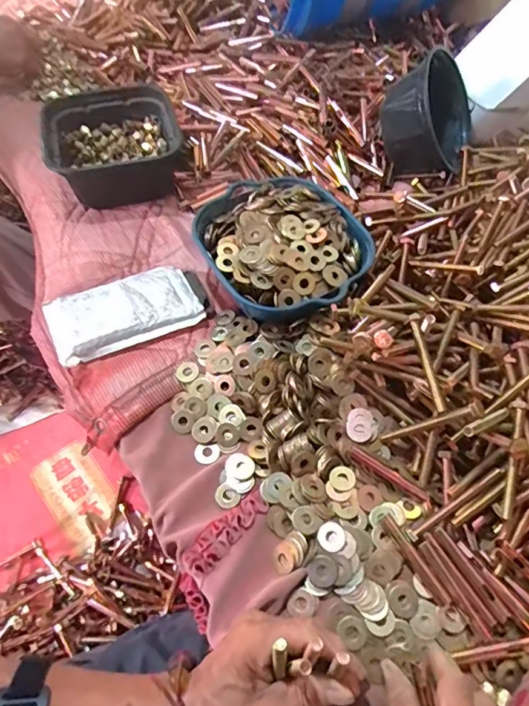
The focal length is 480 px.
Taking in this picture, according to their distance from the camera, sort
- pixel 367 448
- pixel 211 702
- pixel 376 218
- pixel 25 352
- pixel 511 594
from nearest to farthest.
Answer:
1. pixel 211 702
2. pixel 511 594
3. pixel 367 448
4. pixel 376 218
5. pixel 25 352

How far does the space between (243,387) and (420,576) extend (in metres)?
0.238

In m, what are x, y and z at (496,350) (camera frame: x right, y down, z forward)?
(0.236, -0.002, 0.488)

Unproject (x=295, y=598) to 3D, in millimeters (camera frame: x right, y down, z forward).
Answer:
(27, 214, 418)

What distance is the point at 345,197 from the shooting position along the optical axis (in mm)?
703

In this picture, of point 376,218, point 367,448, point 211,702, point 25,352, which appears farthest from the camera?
point 25,352

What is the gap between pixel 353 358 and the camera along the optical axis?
1.582 feet

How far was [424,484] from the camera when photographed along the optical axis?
47.0 centimetres

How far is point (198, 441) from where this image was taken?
49.5 centimetres

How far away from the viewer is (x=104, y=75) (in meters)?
0.875

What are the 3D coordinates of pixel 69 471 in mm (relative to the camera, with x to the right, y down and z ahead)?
(-375, 228, 924)

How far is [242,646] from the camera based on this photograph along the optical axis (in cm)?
33.9

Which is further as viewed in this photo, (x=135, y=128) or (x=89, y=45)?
(x=89, y=45)

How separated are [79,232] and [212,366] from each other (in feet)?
0.870

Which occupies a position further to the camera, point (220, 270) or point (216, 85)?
point (216, 85)

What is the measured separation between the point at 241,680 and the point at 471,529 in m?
0.241

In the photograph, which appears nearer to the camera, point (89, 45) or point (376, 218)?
point (376, 218)

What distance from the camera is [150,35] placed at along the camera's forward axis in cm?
89.8

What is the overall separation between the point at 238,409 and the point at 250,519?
11.1cm

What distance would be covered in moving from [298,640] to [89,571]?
0.599 metres

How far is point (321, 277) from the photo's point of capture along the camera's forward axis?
52.8 cm

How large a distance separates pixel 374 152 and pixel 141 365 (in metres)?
0.477

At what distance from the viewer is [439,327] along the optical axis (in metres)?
0.504
